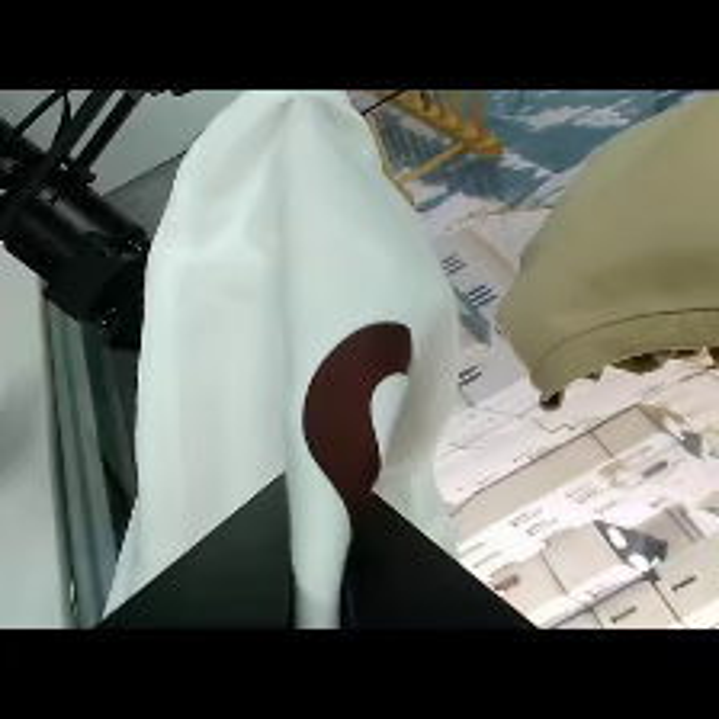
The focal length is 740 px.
lens-to-spot at pixel x=30, y=457 distance: 71.3 cm
the spot at pixel x=117, y=377 range from camera: 76.9 cm
the spot at pixel x=123, y=165 z-depth: 112.9 cm
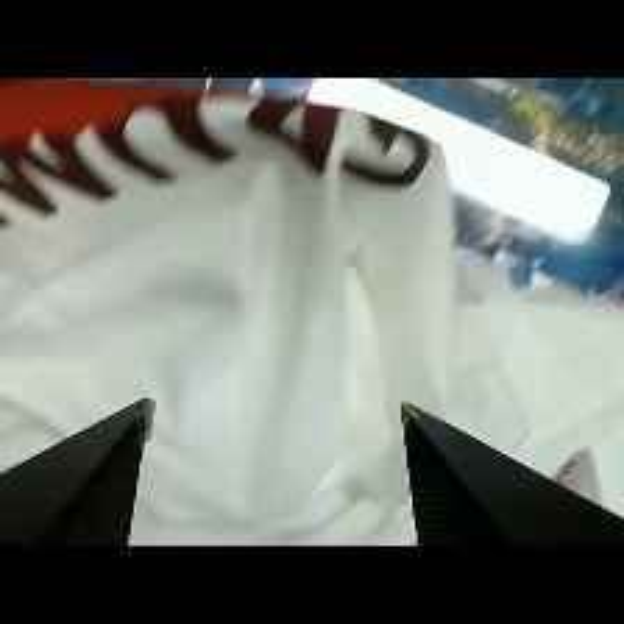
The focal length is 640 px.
lens-to-spot at pixel x=193, y=307 distance: 34.8 cm
the spot at pixel x=279, y=455 range from camera: 34.0 cm
the spot at pixel x=580, y=199 z-depth: 35.1 cm
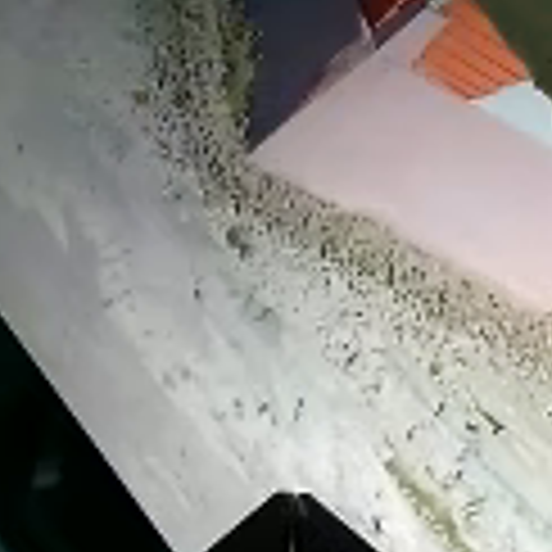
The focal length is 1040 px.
lens-to-spot at pixel x=549, y=346 distance: 46.2 cm
the spot at pixel x=441, y=531 range from camera: 44.1 cm
the spot at pixel x=509, y=300 z-depth: 47.5 cm
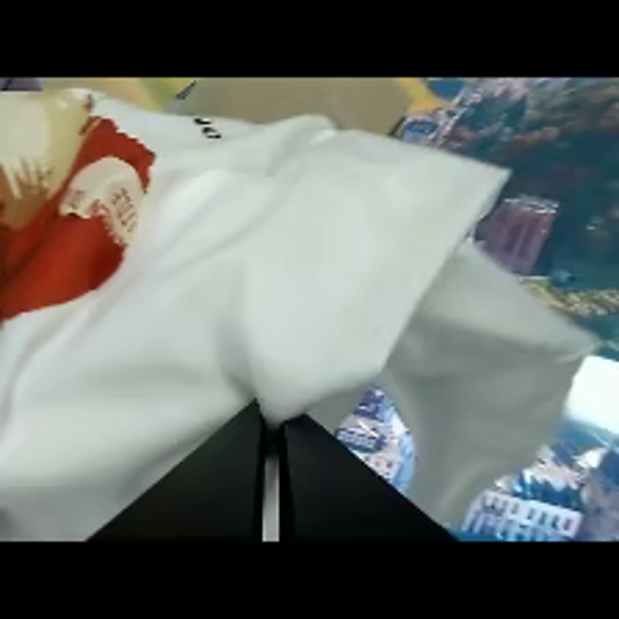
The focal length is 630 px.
lens-to-spot at pixel x=239, y=100 distance: 75.5 cm
